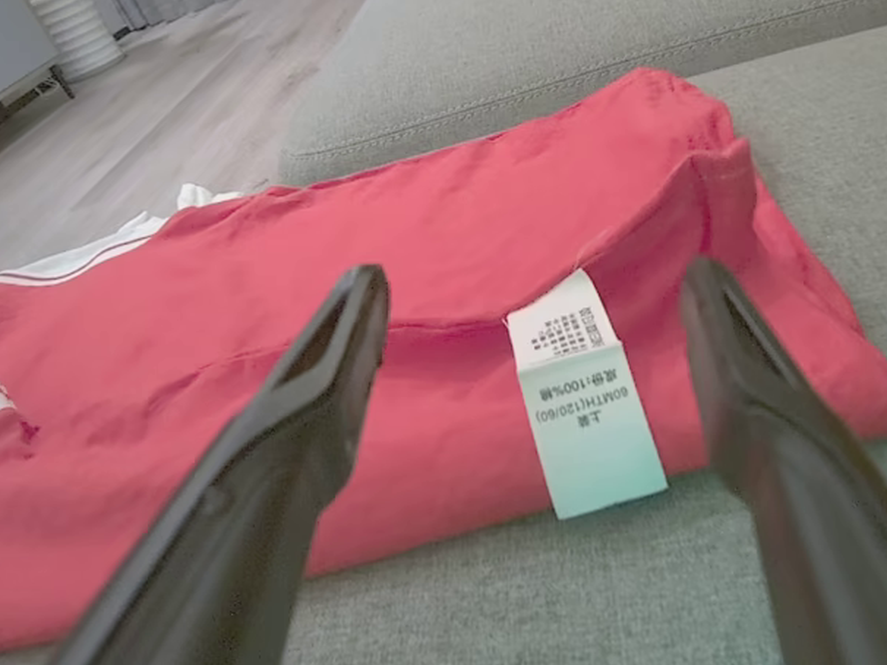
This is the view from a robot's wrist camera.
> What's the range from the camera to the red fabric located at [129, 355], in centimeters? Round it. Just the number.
28
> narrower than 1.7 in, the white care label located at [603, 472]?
Yes.
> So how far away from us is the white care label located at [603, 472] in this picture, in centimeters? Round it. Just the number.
16
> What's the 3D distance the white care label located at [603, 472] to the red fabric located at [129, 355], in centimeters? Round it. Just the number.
21
